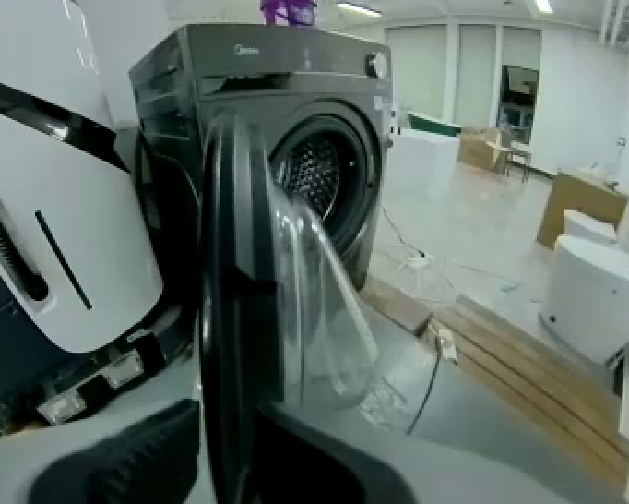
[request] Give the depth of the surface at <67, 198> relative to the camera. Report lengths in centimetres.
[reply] around 37.1 centimetres
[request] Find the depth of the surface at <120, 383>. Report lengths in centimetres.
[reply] around 58.1 centimetres
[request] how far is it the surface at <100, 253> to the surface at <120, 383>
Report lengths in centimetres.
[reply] around 39.0 centimetres
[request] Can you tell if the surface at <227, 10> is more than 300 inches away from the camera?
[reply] no
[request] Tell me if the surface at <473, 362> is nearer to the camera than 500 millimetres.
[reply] no
